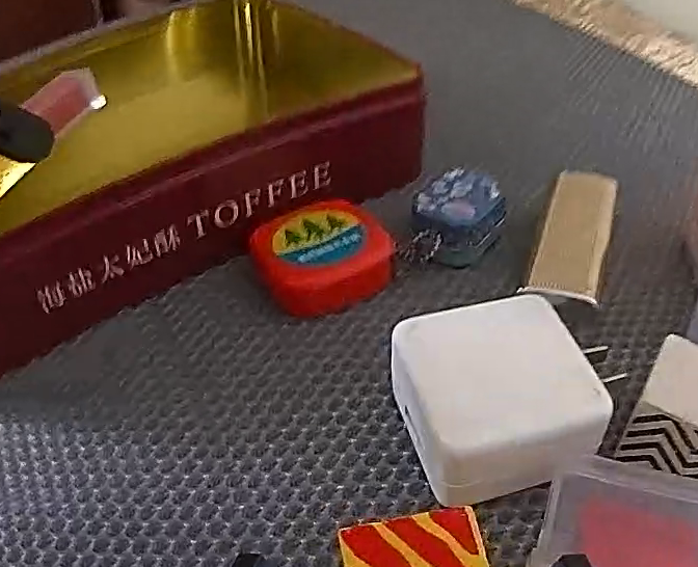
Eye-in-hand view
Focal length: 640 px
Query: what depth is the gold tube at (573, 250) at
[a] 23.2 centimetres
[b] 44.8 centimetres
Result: [a]
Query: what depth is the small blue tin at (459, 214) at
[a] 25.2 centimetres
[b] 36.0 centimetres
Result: [a]
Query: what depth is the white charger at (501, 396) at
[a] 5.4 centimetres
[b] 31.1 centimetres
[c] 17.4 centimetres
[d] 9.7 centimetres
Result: [c]
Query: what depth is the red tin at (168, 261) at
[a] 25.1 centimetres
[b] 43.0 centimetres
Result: [a]
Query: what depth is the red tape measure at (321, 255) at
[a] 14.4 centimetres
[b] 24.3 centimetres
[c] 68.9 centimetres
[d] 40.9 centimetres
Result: [b]
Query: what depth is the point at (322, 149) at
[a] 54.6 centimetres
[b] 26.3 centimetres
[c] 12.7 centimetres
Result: [b]
